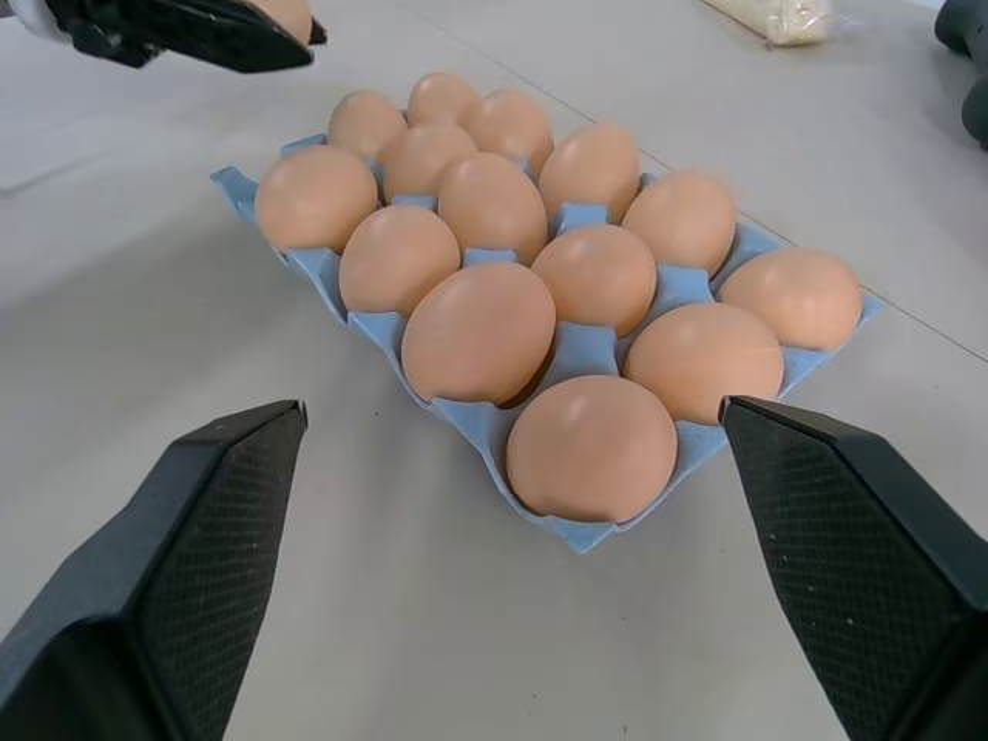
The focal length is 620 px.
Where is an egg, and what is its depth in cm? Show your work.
Position in the image: (479, 335)
Edge pixels: (407, 329), (552, 335)
Apparent size = √((552 - 407)² + (335 - 329)²) = 145 px
Real size ≈ 4.3 cm
Distance = focal length × real size / apparent size = 620 × 4.3 / 145 = 18.4 cm
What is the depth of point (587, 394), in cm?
15.8
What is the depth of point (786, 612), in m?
0.08
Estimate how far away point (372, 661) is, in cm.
15.7
